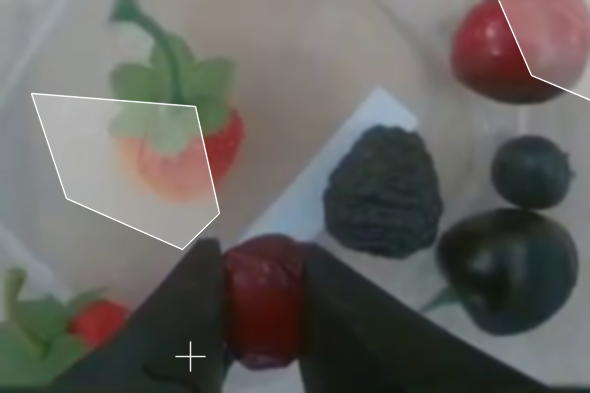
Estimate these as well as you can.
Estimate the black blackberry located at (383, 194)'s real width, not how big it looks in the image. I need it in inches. about 0.9 inches
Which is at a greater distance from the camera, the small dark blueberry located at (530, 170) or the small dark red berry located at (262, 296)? the small dark blueberry
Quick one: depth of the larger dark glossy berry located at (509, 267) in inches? about 4.6 inches
